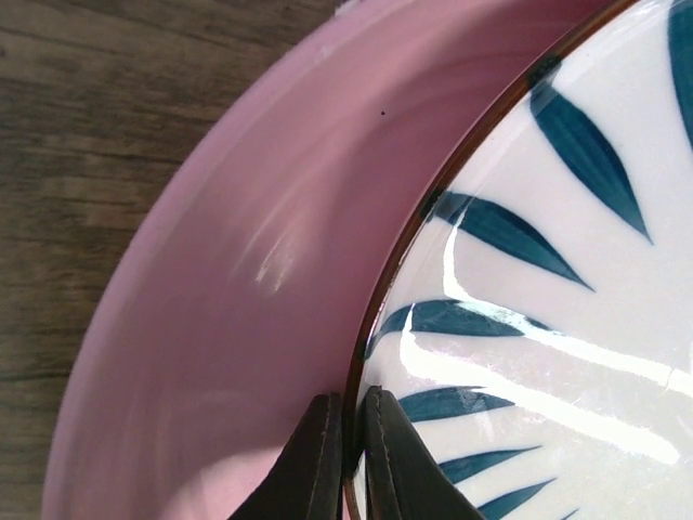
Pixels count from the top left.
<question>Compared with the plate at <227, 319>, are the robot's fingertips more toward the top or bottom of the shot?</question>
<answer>Bottom.</answer>
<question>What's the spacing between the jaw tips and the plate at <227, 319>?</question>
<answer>0.036 meters.</answer>
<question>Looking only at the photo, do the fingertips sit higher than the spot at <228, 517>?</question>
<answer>Yes.</answer>
